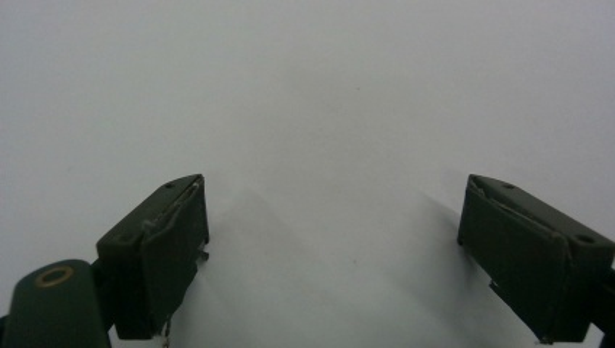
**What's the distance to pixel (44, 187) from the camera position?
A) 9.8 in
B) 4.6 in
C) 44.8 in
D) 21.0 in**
B

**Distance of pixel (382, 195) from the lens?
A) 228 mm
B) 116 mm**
B

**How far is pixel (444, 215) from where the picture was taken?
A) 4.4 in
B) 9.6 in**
A

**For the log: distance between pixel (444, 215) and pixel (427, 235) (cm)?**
1.1 cm.

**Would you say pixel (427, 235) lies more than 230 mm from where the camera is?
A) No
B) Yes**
A

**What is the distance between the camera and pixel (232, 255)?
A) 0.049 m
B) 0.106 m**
B

